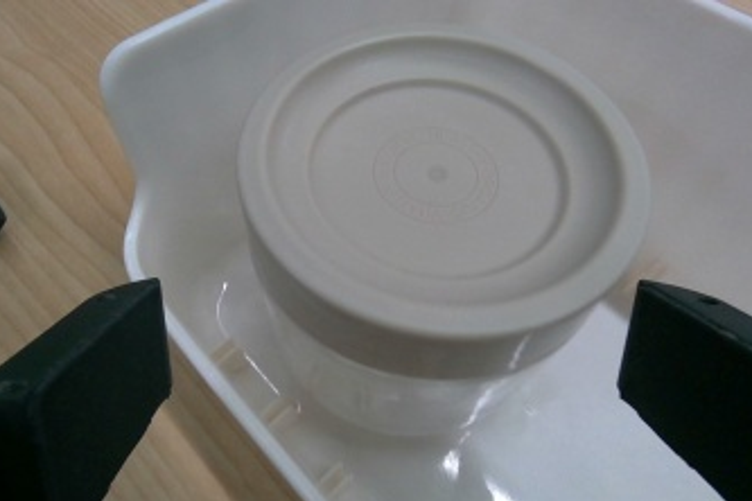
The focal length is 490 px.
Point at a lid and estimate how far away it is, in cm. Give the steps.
Position in the image: (443, 181)
Edges: (240, 182), (646, 182)
Apparent size = 646 − 240 = 406 px
True size ≈ 7.6 cm
Depth = focal length × true size ÷ apparent size = 490 × 7.6 ÷ 406 = 9.2 cm
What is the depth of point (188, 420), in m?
0.16
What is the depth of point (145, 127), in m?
0.12
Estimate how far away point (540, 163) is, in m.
0.10
